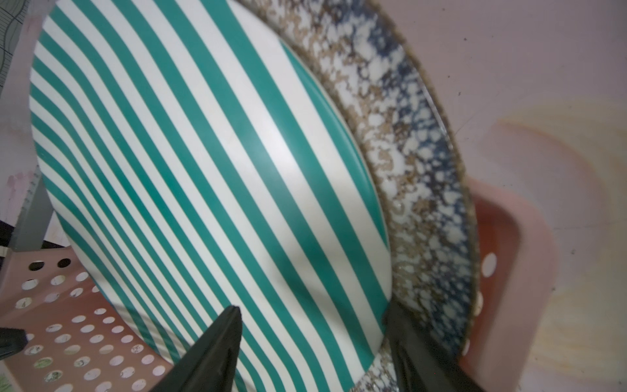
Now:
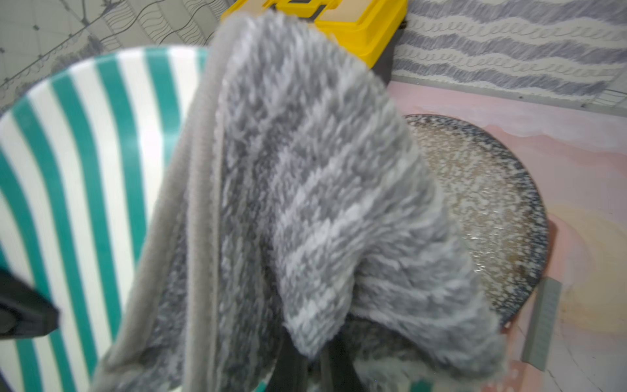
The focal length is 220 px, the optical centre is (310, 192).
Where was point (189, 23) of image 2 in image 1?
out of view
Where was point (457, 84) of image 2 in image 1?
out of view
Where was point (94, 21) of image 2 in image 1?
out of view
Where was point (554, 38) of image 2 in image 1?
out of view
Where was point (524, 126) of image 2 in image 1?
out of view
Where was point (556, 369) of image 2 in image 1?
out of view
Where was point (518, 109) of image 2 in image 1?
out of view
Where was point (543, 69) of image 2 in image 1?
out of view
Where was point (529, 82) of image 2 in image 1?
out of view
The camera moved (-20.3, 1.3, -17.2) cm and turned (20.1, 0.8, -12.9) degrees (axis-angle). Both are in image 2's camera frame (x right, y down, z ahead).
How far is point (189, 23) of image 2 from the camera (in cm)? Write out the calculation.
Same point in image 1: out of view, so can't triangulate
Depth by eye ≈ 55.0 cm
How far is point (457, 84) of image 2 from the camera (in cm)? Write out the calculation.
Same point in image 1: out of view, so can't triangulate
Depth by eye ≈ 47.6 cm
